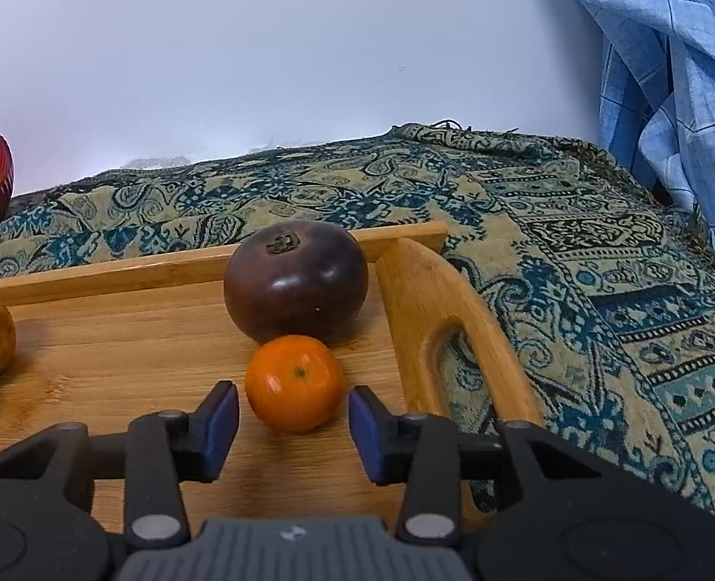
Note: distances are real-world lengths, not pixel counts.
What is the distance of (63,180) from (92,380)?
1.681 feet

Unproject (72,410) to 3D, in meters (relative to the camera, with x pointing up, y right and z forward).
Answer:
(-0.058, -0.131, 0.185)

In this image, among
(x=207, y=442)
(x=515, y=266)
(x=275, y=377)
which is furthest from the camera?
(x=515, y=266)

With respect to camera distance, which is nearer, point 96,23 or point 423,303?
point 423,303

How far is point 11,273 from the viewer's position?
0.970 ft

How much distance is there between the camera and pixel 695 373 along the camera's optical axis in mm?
195

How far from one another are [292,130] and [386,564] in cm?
58.8

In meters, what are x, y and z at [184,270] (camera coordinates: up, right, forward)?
(0.012, -0.098, 0.254)

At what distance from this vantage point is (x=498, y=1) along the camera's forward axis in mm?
507

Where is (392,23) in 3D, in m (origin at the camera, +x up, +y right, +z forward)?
(0.329, 0.053, 0.515)

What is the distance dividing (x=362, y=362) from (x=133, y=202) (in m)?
0.28

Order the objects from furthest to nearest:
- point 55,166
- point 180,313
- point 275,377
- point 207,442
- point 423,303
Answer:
point 55,166 → point 180,313 → point 423,303 → point 275,377 → point 207,442

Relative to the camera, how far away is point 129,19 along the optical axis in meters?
0.46

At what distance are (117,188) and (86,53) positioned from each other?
0.27 meters

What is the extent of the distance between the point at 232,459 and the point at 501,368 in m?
0.10

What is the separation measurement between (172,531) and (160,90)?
596 millimetres

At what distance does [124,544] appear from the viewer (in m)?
0.05

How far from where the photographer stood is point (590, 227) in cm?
31.4

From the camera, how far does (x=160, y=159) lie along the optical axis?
1.879ft

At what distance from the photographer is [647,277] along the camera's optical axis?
0.26 meters

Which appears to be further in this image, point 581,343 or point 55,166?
point 55,166

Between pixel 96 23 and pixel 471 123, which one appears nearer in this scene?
pixel 96 23

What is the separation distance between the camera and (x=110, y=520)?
13.1 centimetres
